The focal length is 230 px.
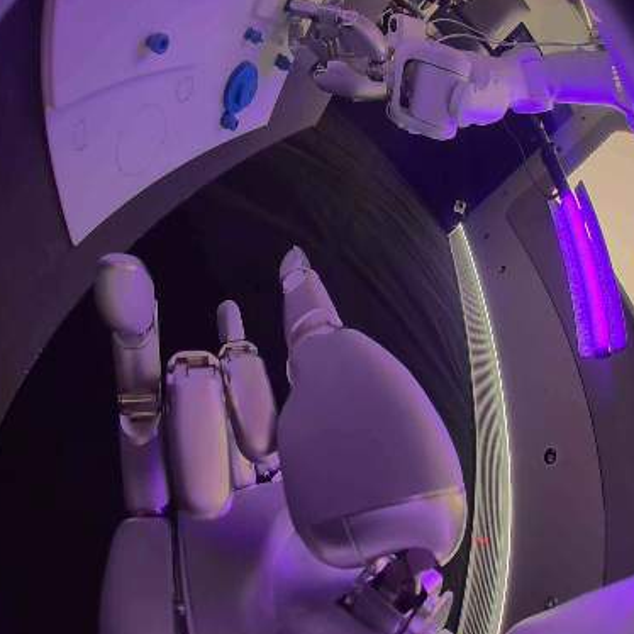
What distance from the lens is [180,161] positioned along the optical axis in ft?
0.788

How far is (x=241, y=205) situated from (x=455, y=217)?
3.183 meters

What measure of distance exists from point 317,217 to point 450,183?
263.1cm

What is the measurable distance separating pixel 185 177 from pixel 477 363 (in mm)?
1897

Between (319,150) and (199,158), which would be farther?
(319,150)

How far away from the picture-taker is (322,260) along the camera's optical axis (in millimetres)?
1005

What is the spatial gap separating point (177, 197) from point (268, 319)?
18.05 inches

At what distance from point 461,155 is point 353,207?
2276 mm

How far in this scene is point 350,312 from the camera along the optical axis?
3.121ft

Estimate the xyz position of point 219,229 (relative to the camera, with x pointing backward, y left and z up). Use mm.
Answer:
(-763, 347, 261)

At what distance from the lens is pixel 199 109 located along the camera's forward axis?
0.686ft

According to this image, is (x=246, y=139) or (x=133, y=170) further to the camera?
(x=246, y=139)

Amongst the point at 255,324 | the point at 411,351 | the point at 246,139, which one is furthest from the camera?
the point at 411,351

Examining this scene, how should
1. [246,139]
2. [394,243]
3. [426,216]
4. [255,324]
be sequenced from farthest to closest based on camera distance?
1. [426,216]
2. [394,243]
3. [255,324]
4. [246,139]

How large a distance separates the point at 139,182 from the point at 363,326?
87.0 cm

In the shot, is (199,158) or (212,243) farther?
(212,243)

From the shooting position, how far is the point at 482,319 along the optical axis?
1.706 metres

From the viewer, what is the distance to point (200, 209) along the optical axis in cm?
75.6

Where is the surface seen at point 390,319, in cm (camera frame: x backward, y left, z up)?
(-110.8, -36.6, -0.6)

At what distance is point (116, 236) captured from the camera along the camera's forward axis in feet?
0.650

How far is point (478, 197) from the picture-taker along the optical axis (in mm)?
2690

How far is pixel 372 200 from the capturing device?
1.737 m

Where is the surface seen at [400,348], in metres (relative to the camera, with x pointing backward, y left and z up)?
(-1.053, -0.403, -0.114)
